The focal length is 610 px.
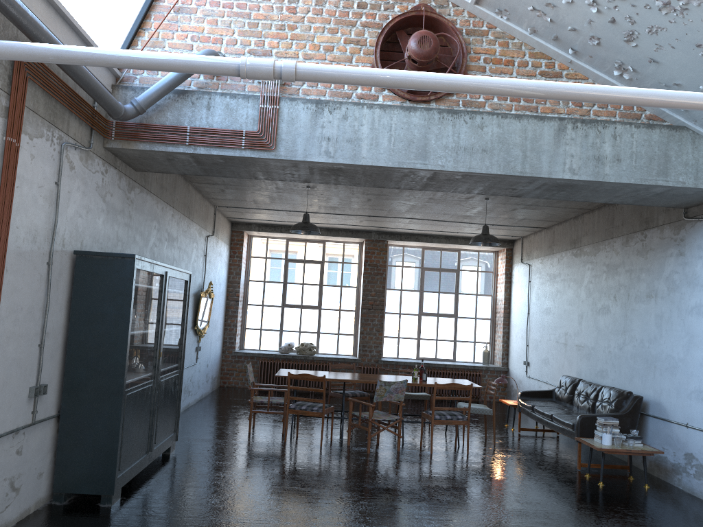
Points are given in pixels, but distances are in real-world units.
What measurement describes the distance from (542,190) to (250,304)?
31.6 feet

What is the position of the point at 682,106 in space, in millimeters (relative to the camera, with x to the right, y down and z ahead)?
(1754, -836, 3231)

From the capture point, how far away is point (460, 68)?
6536 mm

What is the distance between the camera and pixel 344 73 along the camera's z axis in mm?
3151

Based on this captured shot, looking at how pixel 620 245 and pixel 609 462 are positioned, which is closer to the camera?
pixel 609 462

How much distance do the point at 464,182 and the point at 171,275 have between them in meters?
3.53

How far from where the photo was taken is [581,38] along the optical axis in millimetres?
6117

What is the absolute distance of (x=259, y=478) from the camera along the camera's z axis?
264 inches

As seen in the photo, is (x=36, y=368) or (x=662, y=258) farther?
(x=662, y=258)

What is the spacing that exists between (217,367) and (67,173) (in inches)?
351

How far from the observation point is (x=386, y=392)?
327 inches

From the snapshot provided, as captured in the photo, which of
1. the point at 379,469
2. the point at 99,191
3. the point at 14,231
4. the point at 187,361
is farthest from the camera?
the point at 187,361

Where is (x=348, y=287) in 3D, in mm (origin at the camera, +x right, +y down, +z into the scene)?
(-78, 616, 15393)

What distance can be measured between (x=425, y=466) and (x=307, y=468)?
1.51m

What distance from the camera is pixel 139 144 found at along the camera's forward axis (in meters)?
6.29

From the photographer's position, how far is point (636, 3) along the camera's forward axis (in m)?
5.30

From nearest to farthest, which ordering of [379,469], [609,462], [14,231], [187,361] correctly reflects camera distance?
[14,231] < [379,469] < [609,462] < [187,361]

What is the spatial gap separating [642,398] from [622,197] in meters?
2.80

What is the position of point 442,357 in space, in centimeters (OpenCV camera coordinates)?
(229, 238, 1534)

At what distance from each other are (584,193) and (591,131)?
2.85 ft

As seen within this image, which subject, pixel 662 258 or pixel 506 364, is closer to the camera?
pixel 662 258

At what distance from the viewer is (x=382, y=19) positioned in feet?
21.7

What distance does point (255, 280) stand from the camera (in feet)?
50.2
